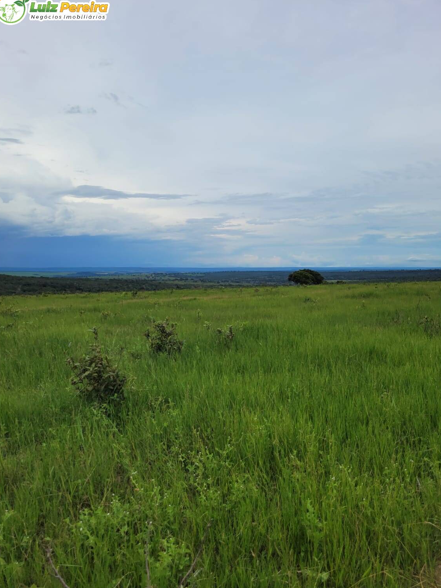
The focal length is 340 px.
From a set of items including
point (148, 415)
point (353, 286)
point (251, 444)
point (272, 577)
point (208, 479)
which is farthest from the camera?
point (353, 286)

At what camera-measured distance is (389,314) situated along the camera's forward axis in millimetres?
10897

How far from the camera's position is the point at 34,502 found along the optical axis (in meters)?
2.68

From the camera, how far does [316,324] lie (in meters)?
9.50

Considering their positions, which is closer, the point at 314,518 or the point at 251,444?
the point at 314,518

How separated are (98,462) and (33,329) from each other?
8.10m

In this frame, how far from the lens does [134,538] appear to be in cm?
225

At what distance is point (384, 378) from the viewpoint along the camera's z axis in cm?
490

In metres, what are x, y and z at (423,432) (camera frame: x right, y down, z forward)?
(2.09, 1.43, 3.49)

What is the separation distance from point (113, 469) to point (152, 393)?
164 centimetres

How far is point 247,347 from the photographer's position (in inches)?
273

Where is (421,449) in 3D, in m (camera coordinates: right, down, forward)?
(1.91, 1.48, 3.22)

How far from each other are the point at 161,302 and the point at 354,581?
53.8ft

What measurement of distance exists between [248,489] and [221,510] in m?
0.28

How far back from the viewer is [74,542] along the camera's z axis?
2303mm

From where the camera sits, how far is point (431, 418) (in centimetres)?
377

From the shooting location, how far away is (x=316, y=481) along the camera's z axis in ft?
8.73

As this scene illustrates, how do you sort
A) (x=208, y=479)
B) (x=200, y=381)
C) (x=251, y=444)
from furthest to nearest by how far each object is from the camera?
(x=200, y=381), (x=251, y=444), (x=208, y=479)

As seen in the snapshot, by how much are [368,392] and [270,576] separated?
2.90 metres

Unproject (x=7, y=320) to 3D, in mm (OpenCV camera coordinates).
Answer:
(-7403, 942, 11974)

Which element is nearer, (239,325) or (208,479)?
(208,479)

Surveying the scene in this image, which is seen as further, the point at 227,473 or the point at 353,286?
the point at 353,286

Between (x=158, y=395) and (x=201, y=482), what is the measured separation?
2021 millimetres
